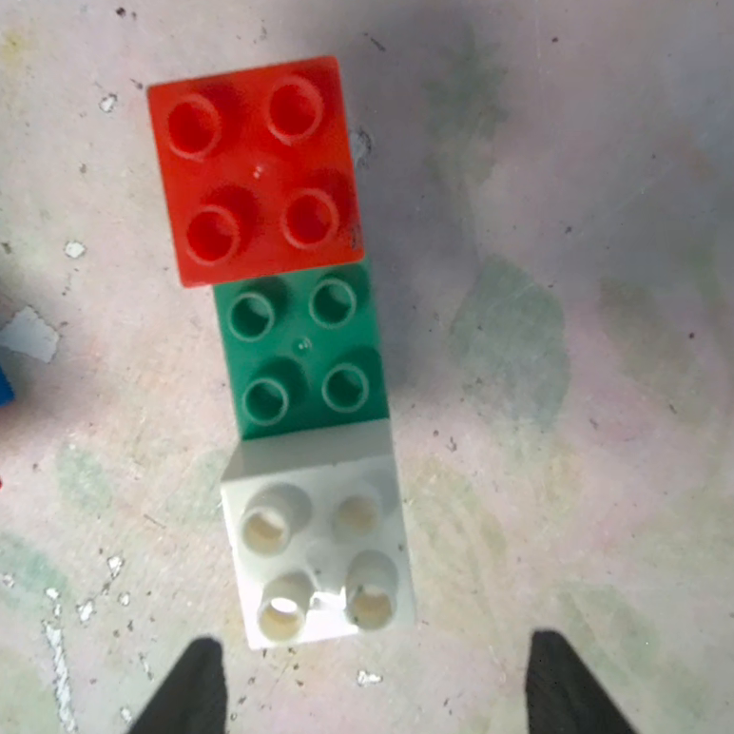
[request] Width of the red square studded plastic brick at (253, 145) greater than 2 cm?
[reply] Yes
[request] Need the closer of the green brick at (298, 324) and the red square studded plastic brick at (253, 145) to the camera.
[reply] red square studded plastic brick
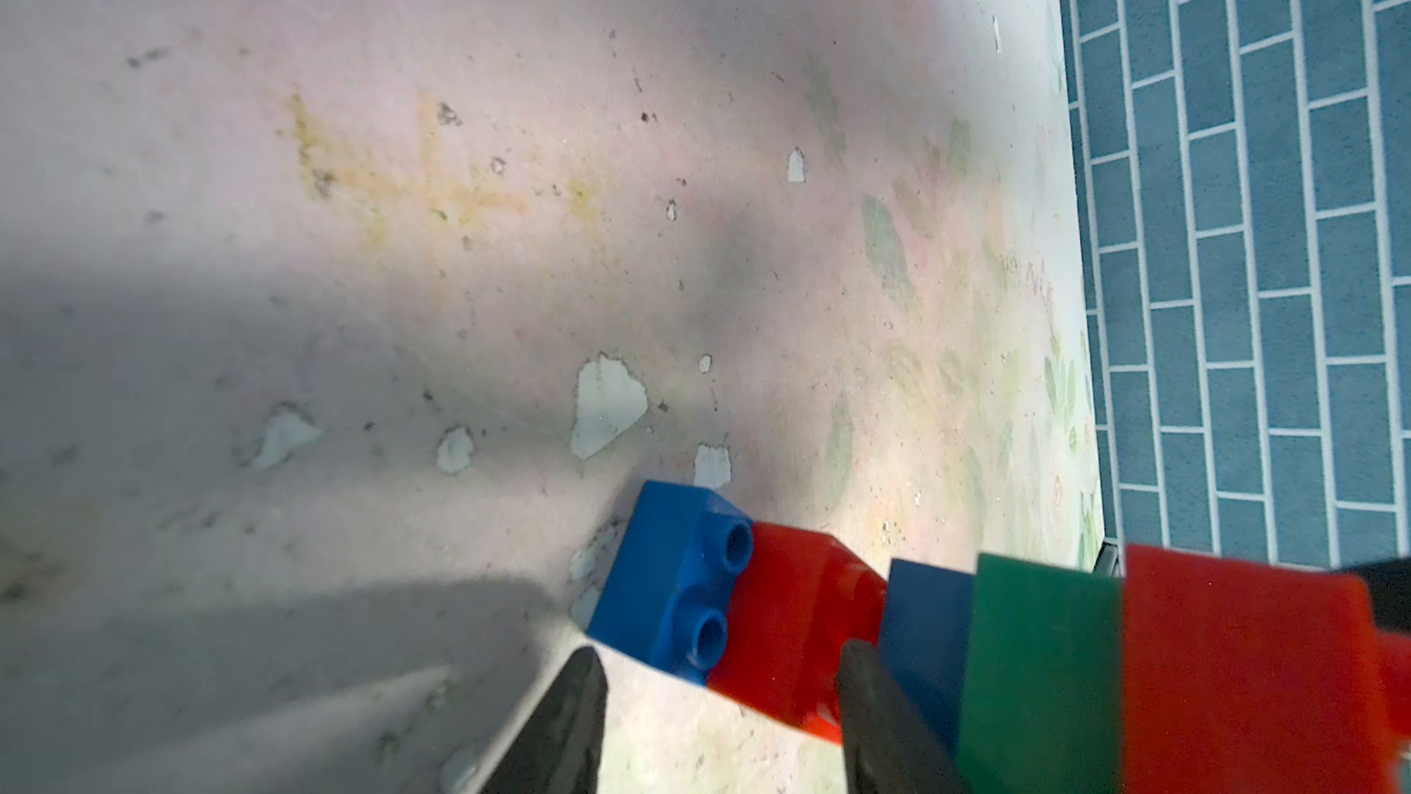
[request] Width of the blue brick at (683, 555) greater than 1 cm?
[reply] Yes
